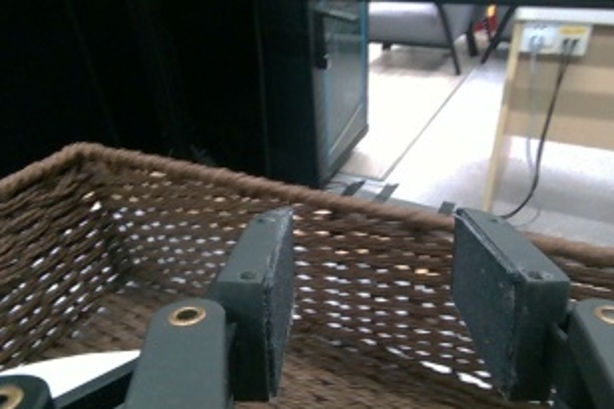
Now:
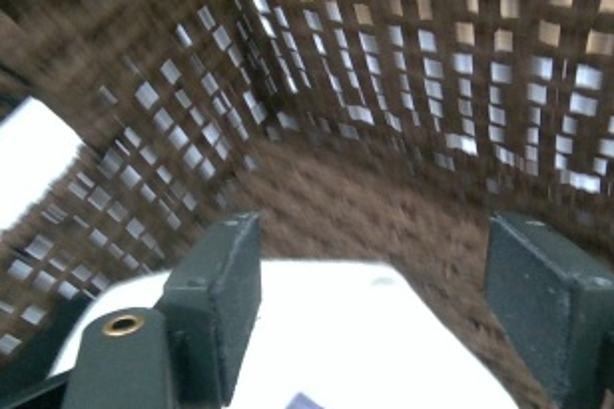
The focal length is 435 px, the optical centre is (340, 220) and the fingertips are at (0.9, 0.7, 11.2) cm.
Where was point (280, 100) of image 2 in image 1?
[125, 269]
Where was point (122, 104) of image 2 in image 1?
[22, 267]
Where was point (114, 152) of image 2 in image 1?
[11, 296]
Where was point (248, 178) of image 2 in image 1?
[96, 317]
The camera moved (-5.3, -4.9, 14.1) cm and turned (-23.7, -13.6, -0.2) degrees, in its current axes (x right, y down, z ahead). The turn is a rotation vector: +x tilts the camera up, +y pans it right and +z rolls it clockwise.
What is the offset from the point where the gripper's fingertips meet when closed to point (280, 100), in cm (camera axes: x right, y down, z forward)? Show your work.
In image 1: (125, 269)
Lens distortion: small
With the camera's turn undone = (125, 269) rotated by (23.7, 13.6, 0.2) degrees = (238, 87)
Parallax in x = 238 - 280 = -42 px
Pixels from centre = 238 - 340 = -102 px
Depth = (focal length · move right - pixels from centre · move ahead) / parallax = (435 · (-5.3) - (-102) · 14.1) / (-42) = (-2305.5 - (-1438.2)) / (-42) = -867.3 / (-42) = 20.6 cm
Right of the camera = (x - centre x) · depth / focal length = (280 - 340) · 20.6 / 435 = -2.8 cm
Down from the camera = (y - centre y) · depth / focal length = (100 - 220) · 20.6 / 435 = -5.7 cm
Offset = (right, down, depth) - fingertips = (-2.8, -5.7, 20.6) - (0.9, 0.7, 11.2) = (-3.7, -6.4, 9.4) cm
Would the fingertips close on that exact spot? no
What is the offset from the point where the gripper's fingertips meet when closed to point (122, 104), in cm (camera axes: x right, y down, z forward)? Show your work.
In image 1: (22, 267)
Lens distortion: small, but the parallax is too slight for a reliable depth
Estimated depth ≈ 14.7 cm
Right of the camera = (x - centre x) · depth / focal length = (122 - 340) · 14.7 / 435 = -7.4 cm
Down from the camera = (y - centre y) · depth / focal length = (104 - 220) · 14.7 / 435 = -3.9 cm
Offset = (right, down, depth) - fingertips = (-7.4, -3.9, 14.7) - (0.9, 0.7, 11.2) = (-8.3, -4.6, 3.5) cm
Would the fingertips close on that exact spot? no
